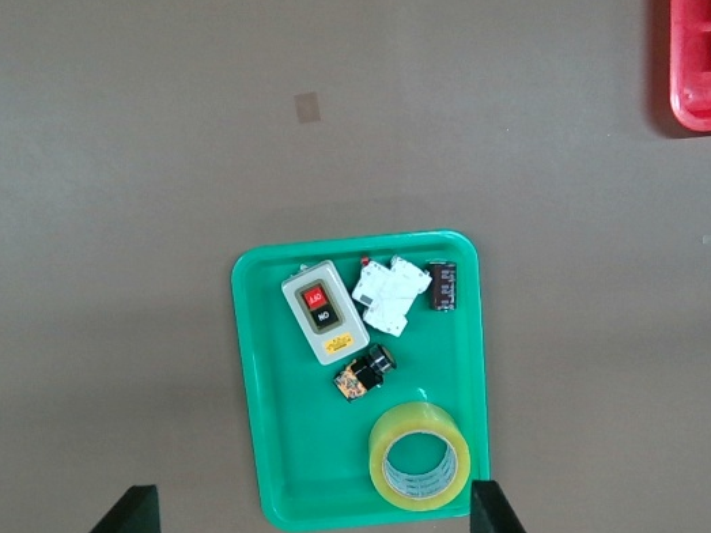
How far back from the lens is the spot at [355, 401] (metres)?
0.603m
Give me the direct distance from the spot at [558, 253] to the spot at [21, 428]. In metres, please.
0.650m
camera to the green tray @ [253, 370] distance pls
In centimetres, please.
57.4cm
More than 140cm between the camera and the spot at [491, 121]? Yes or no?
No
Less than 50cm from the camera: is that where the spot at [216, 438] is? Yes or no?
No
